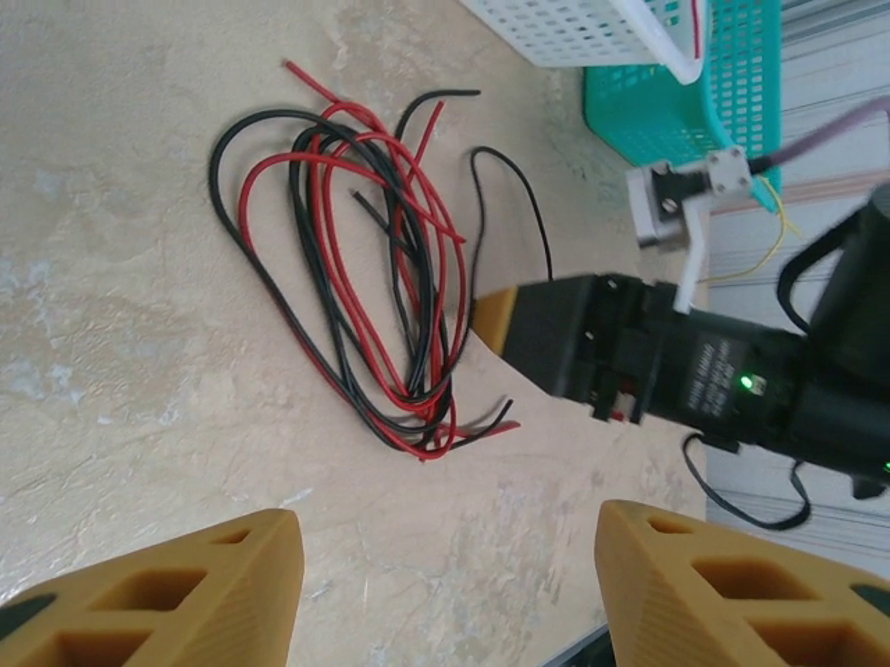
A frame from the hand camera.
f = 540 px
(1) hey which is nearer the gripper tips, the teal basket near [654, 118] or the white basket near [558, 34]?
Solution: the white basket
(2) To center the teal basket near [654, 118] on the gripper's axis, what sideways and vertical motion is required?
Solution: 15.6 cm right, 3.8 cm up
